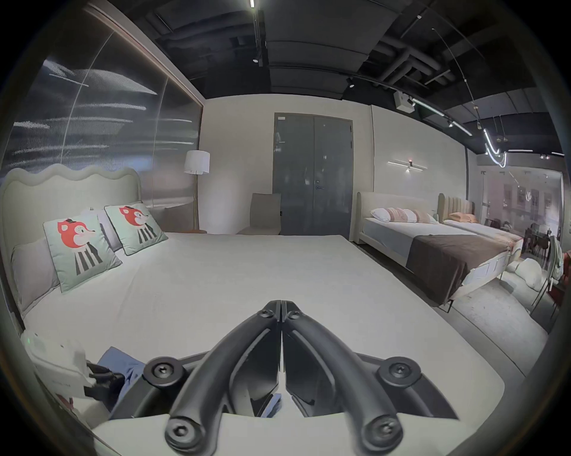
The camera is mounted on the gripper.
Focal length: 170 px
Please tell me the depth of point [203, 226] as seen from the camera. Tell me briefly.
Approximately 2.86 metres.
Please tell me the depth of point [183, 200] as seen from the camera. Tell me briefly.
Approximately 2.32 metres.
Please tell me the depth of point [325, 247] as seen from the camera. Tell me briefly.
Approximately 1.08 metres.
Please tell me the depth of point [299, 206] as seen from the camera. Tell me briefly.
Approximately 2.92 metres.
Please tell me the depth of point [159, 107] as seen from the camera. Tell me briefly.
Approximately 1.34 metres.
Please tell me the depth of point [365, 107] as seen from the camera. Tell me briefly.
Approximately 2.53 metres.
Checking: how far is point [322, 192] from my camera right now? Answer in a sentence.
The depth is 2.88 metres.
